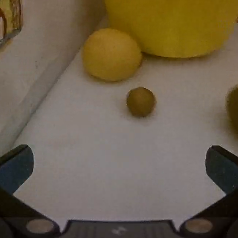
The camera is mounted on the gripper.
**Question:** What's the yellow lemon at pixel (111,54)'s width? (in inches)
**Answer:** About 2.4 inches

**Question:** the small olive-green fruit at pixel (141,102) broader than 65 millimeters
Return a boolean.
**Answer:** False

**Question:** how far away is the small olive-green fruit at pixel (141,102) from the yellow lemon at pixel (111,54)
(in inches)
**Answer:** About 2.4 inches

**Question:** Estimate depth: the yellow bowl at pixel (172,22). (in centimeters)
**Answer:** About 27.0 centimeters

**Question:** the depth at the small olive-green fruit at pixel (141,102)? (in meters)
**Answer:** About 0.237 meters

